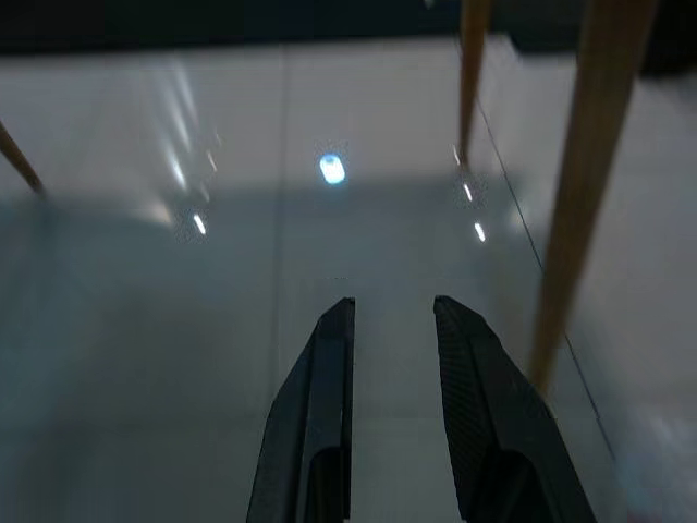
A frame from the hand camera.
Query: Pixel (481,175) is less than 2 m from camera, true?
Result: yes
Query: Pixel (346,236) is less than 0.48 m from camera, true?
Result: no
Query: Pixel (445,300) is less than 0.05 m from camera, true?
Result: no
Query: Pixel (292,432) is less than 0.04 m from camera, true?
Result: no
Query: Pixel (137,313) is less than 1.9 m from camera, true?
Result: yes
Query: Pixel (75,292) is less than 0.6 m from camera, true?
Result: no
